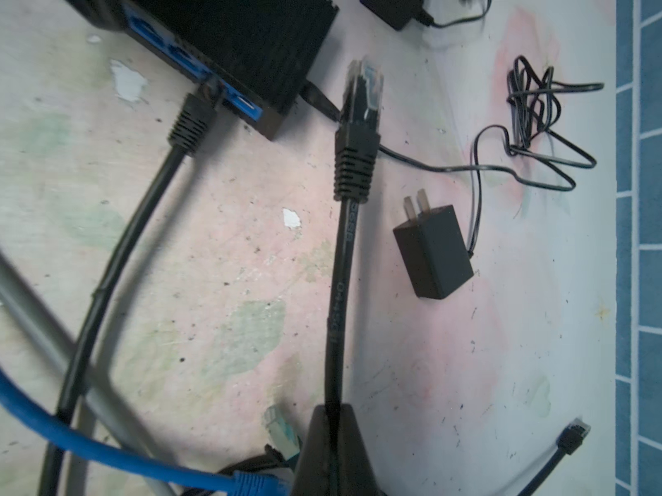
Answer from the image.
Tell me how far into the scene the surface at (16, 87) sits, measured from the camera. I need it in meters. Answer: 0.115 meters.
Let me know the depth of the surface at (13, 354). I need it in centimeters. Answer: 11.0 centimeters.
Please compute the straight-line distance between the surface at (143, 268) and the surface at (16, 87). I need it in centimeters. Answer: 8.1 centimeters.
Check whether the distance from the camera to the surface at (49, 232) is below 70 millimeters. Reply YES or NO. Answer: NO.
